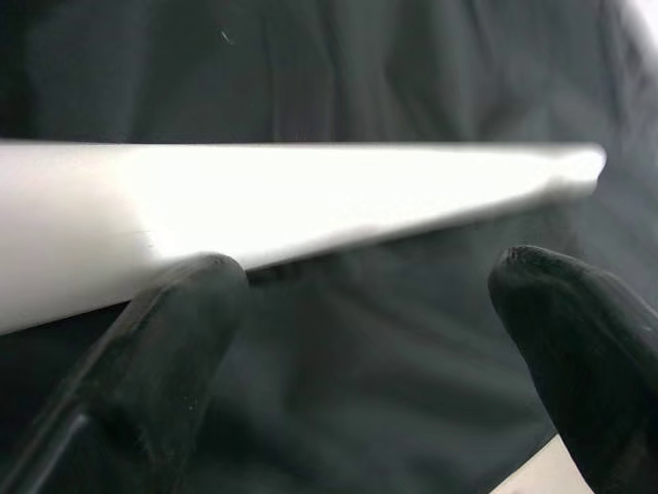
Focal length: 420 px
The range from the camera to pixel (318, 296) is 5.3 inches.
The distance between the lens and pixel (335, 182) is 4.9 inches.
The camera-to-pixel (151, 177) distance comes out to 3.5 inches.
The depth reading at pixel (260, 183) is 4.3 inches.
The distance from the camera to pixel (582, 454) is 2.6 inches.
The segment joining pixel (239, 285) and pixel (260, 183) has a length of 1.1 inches.
